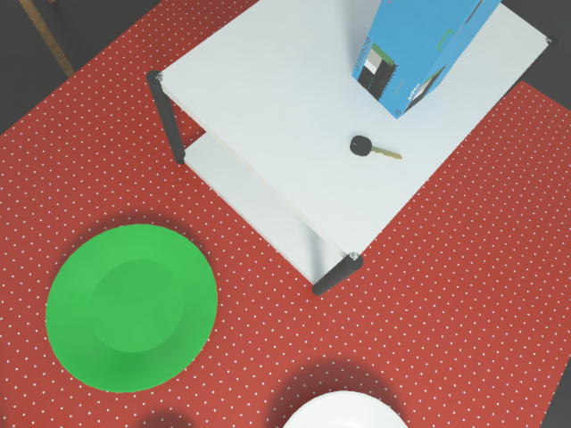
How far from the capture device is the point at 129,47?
0.649 metres

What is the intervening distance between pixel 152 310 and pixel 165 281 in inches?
1.60

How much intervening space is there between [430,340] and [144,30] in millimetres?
651

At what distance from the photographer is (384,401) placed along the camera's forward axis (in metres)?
0.517

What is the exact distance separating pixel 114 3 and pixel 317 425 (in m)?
1.634

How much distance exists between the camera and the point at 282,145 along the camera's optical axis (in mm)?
405

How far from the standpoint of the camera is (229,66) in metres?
0.429

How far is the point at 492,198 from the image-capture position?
62.9 centimetres

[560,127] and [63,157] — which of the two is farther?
[560,127]

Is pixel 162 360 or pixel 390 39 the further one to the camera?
pixel 162 360

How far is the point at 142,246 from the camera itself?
539 millimetres

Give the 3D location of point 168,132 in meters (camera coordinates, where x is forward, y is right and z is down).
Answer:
(0.506, -0.148, -0.103)

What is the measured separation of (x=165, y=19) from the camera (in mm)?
674

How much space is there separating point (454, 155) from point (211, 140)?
386 millimetres

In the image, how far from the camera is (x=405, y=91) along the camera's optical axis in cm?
39.2

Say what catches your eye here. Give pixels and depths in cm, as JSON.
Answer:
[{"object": "plate", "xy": [131, 308], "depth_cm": 51.9}, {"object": "key", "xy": [367, 147], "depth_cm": 41.1}]

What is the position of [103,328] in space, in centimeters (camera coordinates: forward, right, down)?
(50.7, -23.1, 14.5)

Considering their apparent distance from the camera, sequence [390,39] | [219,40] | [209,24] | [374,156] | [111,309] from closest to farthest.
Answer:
[390,39], [374,156], [219,40], [111,309], [209,24]
